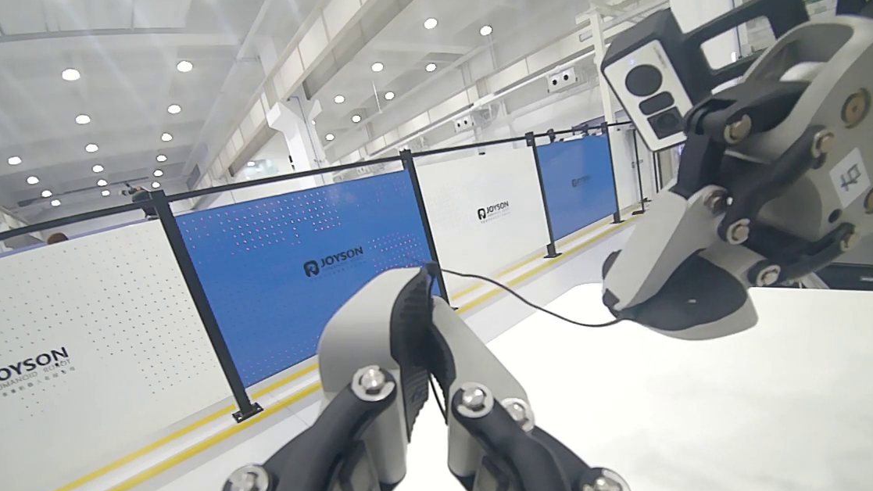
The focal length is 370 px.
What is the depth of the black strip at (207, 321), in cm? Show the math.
Actual size ≈ 114.9 cm
Edge pixels: (150, 194), (250, 416)
Size in the image = sqrt((250 - 150)^2 + (416 - 194)^2) = 243 px
Depth = focal length * actual size / size in the image = 370 * 114.9 / 243 = 175.0 cm
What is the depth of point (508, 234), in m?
3.107
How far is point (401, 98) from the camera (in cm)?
579.6
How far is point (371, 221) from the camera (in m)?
2.338
